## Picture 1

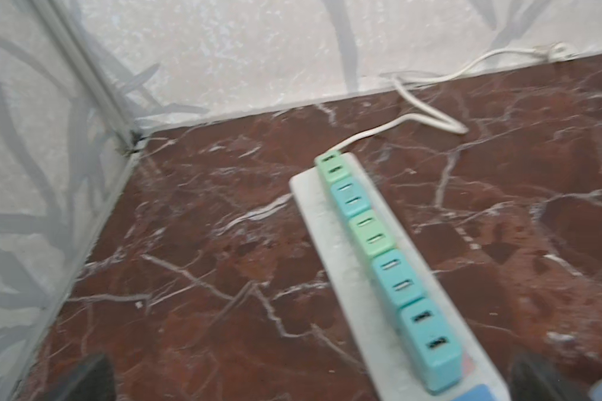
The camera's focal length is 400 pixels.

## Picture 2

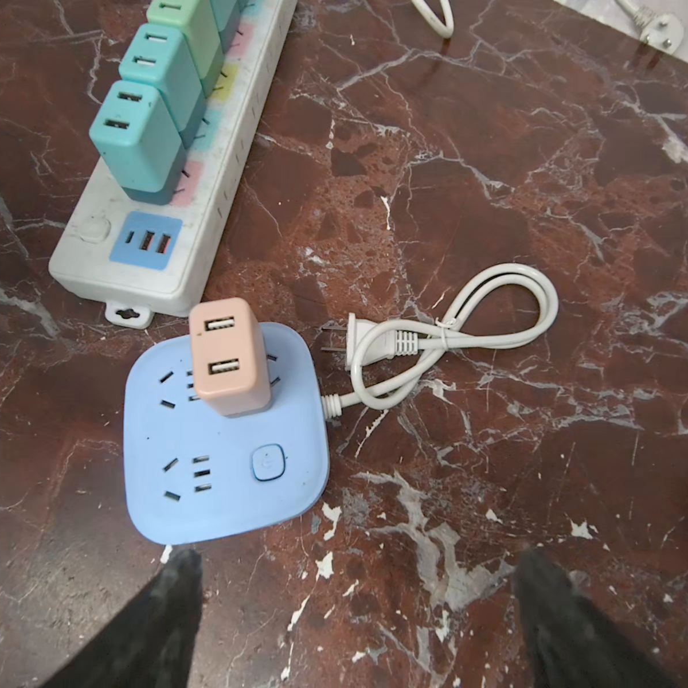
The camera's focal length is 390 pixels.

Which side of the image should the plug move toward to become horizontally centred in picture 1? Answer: Left
